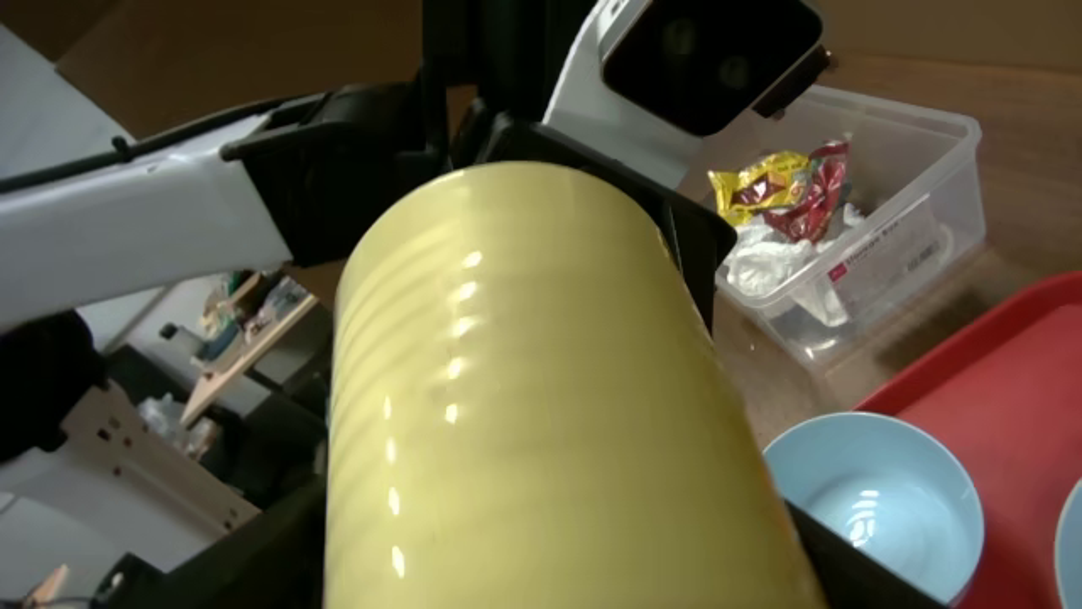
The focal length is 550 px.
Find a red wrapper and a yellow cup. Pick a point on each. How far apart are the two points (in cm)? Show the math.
Red wrapper: pixel (802, 222), depth ≈ 46.2 cm
Yellow cup: pixel (550, 482), depth ≈ 6.0 cm
Offset in the image plane ≈ 24.0 cm
Depth offset = 46.2 - 6.0 = 40.2 cm
Straight-line distance = √(offset in the image plane² + depth offset²) = √(24.0² + 40.2²) = 46.8 cm
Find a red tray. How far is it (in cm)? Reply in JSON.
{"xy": [989, 391], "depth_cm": 32.9}
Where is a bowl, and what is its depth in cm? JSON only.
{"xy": [869, 474], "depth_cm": 33.4}
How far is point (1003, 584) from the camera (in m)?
0.273
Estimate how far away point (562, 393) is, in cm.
6.7
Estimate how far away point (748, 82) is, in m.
0.140
